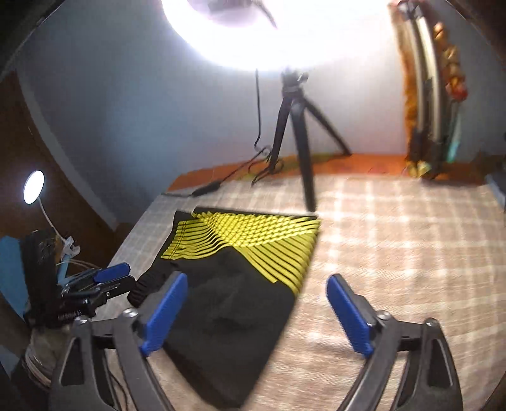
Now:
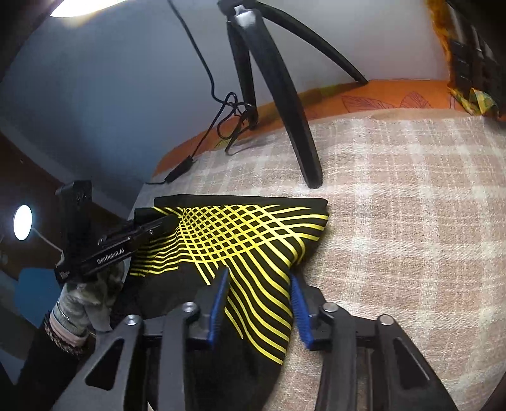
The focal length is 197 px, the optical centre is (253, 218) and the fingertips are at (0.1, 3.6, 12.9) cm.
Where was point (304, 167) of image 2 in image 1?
[307, 200]
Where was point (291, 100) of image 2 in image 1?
[308, 157]
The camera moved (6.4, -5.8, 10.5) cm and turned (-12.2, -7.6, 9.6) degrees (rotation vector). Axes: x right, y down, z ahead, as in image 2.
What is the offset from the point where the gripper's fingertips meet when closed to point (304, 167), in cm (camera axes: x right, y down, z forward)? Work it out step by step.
Match in image 1: (307, 200)
Lens distortion: small
Corrected for the turn = (307, 200) rotated by (12.2, 7.6, -9.6) degrees = (332, 142)
Disparity in x = 332 − 304 = 28 px
Pixels from centre = 332 − 253 = 79 px
Depth = (focal length × move right − pixels from centre × move ahead) / disparity = (197 × 6.4 − 79 × 10.5) / 28 = (1260.8 − 829.5) / 28 = 431.3 / 28 = 15.4 cm
Right of the camera ≈ 4.2 cm
Down from the camera ≈ -4.2 cm
Offset = (right, down, depth) − fingertips = (4.2, -4.2, 15.4) − (0.1, 3.6, 12.9) = (4.1, -7.8, 2.5) cm
Would the fingertips close on that exact spot? no
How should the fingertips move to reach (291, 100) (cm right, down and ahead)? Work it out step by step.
Match in image 1: (308, 157)
Lens distortion: significant, but it mostly cancels in the depth
Corrected for the turn = (308, 157) rotated by (12.2, 7.6, -9.6) degrees = (328, 90)
Disparity in x = 328 − 291 = 37 px
Pixels from centre = 328 − 253 = 75 px
Depth = (focal length × move right − pixels from centre × move ahead) / disparity = (197 × 6.4 − 75 × 10.5) / 37 = (1260.8 − 787.5) / 37 = 473.3 / 37 = 12.8 cm
Right of the camera ≈ 2.9 cm
Down from the camera ≈ -8.9 cm
Offset = (right, down, depth) − fingertips = (2.9, -8.9, 12.8) − (0.1, 3.6, 12.9) = (2.8, -12.5, -0.1) cm
Would the fingertips close on that exact spot? no
